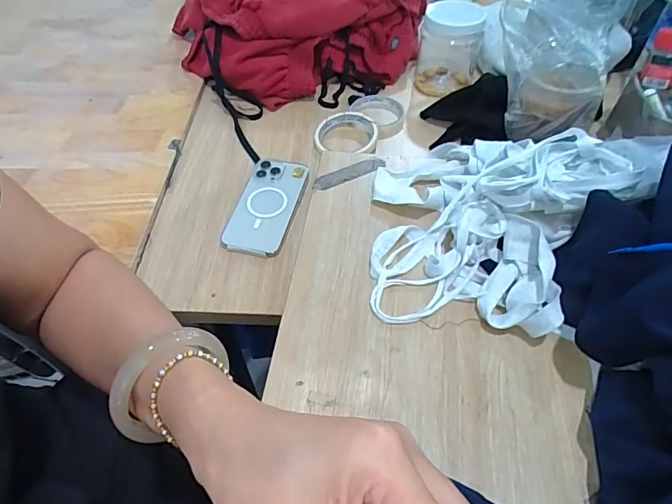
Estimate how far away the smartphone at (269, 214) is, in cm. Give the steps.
Edges: (284, 161), (245, 254)
True span across the view ≈ 13.4 cm
Span in the image = sqrt((284 - 245)^2 + (254 - 161)^2) = 101 px
Focal length ≈ 450 px
Depth = focal length * true span / span in the image = 450 * 13.4 / 101 = 59.7 cm
